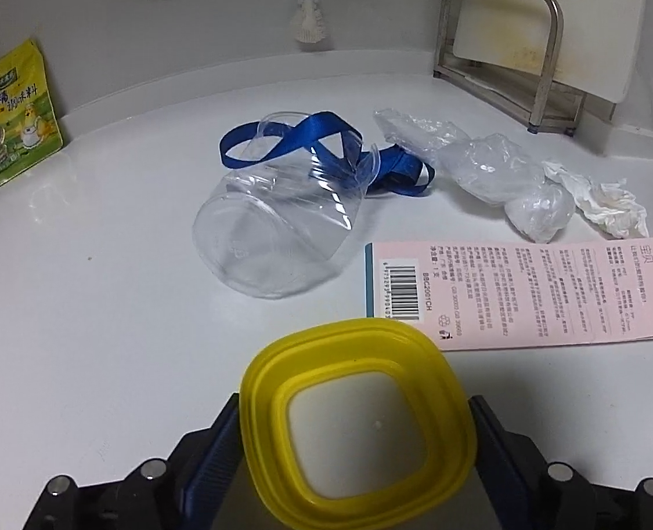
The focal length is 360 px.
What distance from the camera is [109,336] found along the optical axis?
148 millimetres

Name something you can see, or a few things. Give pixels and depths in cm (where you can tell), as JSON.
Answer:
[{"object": "clear plastic bottle", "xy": [271, 232]}, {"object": "blue ribbon", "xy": [323, 145], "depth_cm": 16.6}, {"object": "yellow seasoning pouch", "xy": [18, 116]}, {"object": "yellow square plastic lid", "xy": [358, 424], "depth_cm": 11.7}, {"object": "crumpled white tissue", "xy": [602, 198], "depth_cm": 19.3}, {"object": "pink printed card", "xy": [526, 290], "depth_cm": 14.4}]

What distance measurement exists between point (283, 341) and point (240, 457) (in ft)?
0.144

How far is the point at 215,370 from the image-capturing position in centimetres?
13.5

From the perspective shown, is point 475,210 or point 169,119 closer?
point 475,210

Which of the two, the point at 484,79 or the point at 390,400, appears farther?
the point at 484,79

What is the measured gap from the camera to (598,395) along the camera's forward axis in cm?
11.6

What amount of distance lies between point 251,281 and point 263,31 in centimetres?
38.7

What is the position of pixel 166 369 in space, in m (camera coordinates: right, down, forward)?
(-0.069, 0.042, 0.135)

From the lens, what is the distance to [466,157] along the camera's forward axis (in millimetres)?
175

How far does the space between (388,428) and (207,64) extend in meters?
0.460

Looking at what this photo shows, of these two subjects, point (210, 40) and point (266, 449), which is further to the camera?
point (210, 40)

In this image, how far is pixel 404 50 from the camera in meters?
0.446

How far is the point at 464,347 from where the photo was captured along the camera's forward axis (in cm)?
13.8

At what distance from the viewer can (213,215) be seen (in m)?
0.147

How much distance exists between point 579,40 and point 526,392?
1.125 feet

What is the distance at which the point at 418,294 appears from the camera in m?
0.149

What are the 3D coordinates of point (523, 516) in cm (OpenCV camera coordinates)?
(4.4, 5.6, 5.6)
